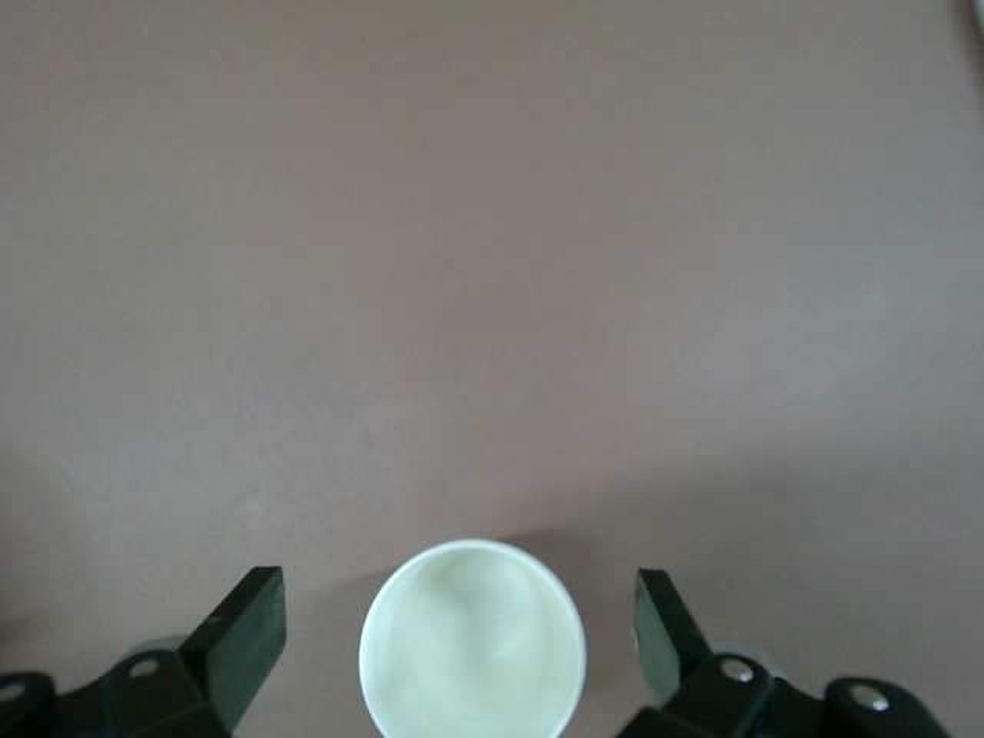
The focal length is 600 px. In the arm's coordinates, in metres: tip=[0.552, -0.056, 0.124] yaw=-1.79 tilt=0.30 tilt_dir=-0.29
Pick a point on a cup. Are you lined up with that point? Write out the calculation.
Cup: pixel (472, 643)
Where the gripper would land: (471, 561)
Gap right in the image ≈ 0.000 m
Gap up in the image ≈ -0.038 m
Image right, in the arm's axes = (cos(yaw), sin(yaw)) = (cos(-1.79), sin(-1.79)) = (-0.217, -0.976)
Image up, in the arm's axes = (-sin(yaw), cos(yaw)) = (0.976, -0.217)
Move = gap right × image right + gap up × image up = 0.000 × (-0.217, -0.976) + (-0.038) × (0.976, -0.217) = (-0.037, 0.008) m
New position = tip + move = (0.552, -0.056) + (-0.037, 0.008) = (0.515, -0.048) m
Length of the move = √((-0.037)² + 0.008²) = 0.038 m
Lined up (within 0.02 m)? 0.038 ≥ 0.02, so no
